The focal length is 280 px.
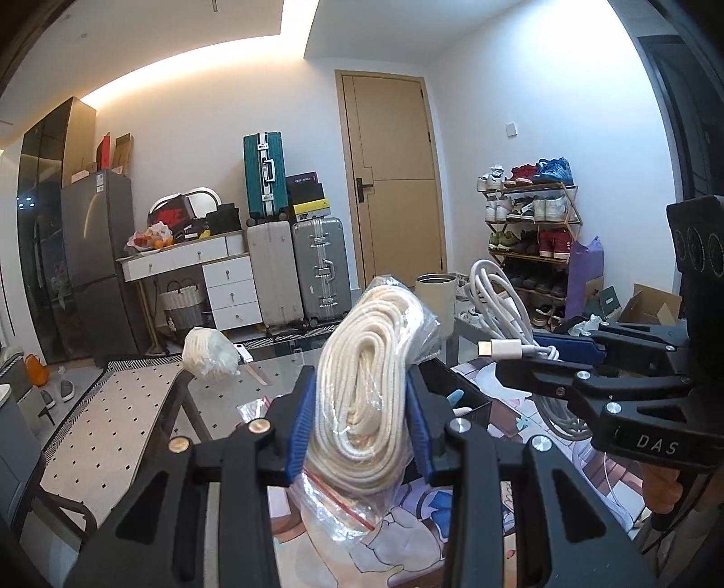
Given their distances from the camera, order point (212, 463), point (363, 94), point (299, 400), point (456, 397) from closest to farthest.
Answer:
point (212, 463), point (299, 400), point (456, 397), point (363, 94)

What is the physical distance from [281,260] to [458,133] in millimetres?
1912

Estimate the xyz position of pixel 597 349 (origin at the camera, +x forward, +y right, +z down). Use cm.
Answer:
(11.7, 13.9, 2.9)

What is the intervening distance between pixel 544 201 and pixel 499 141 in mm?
814

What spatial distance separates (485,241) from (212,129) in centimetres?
248.6

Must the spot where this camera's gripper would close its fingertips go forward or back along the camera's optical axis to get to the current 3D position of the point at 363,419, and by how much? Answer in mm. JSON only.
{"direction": "back", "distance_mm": 29}

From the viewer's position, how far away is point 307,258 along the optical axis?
1.803 meters

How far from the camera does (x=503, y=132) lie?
160.4 cm

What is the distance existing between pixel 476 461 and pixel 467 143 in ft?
8.435

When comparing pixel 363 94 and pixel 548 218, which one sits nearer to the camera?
pixel 548 218

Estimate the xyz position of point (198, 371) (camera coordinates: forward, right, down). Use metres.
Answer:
(0.445, -0.302, 0.131)

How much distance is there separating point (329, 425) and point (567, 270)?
6.024 ft

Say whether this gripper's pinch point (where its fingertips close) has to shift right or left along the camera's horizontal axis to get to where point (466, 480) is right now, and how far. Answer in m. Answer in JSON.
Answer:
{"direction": "right", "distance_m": 0.027}

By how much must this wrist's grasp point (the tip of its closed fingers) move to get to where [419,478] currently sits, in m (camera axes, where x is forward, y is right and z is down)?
(0.117, 0.063, 0.154)

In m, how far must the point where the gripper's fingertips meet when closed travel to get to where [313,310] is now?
1.799

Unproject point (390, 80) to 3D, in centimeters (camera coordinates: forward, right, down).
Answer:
(204.9, 29.4, -212.7)

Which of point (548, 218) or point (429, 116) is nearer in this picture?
point (548, 218)

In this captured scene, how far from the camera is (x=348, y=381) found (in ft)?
0.358

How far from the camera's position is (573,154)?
1.123 m

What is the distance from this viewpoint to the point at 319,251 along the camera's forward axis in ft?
5.917

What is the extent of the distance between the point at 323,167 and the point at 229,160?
79.1cm

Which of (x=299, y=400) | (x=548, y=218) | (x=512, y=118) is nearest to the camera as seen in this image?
(x=299, y=400)

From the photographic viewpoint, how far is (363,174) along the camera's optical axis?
224.4 centimetres

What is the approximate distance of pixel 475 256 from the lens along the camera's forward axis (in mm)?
2316

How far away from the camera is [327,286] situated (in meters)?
1.875

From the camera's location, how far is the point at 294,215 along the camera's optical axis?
1817mm

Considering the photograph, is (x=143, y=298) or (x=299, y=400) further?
(x=143, y=298)
